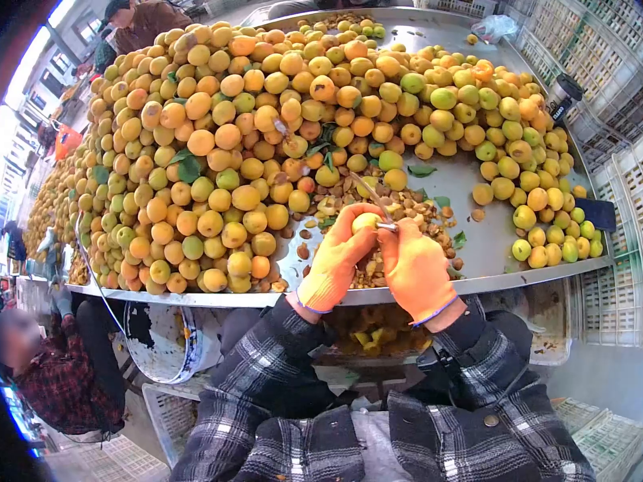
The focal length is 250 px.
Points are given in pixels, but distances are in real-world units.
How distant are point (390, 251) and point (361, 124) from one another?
0.955 feet

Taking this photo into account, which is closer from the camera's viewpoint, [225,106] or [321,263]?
[321,263]

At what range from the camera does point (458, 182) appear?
47.3cm

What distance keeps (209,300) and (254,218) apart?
182 mm

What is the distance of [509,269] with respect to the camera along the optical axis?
39.4 centimetres

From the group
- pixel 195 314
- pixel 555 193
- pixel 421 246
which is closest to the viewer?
pixel 421 246

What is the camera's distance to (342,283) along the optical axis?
28.7cm

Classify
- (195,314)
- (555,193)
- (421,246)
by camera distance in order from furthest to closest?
1. (195,314)
2. (555,193)
3. (421,246)

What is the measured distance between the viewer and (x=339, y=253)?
0.283 meters

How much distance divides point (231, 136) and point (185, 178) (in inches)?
5.00

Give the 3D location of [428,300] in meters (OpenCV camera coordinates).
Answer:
(0.127, 0.072, 0.270)

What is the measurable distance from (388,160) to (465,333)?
352 millimetres

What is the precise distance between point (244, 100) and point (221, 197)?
0.186 m

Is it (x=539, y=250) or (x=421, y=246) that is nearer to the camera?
(x=421, y=246)

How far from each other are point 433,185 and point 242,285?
1.442 feet

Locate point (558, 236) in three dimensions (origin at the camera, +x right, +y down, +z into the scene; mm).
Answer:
(515, -15, 353)

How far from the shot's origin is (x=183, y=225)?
0.396m

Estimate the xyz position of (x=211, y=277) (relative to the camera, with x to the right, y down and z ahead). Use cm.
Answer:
(-20.4, 6.5, 41.8)

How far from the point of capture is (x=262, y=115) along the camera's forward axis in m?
0.397

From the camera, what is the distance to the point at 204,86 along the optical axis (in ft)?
1.200

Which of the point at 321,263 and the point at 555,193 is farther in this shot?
the point at 555,193

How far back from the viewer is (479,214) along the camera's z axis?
16.45 inches

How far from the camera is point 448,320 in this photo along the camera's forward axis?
0.263m
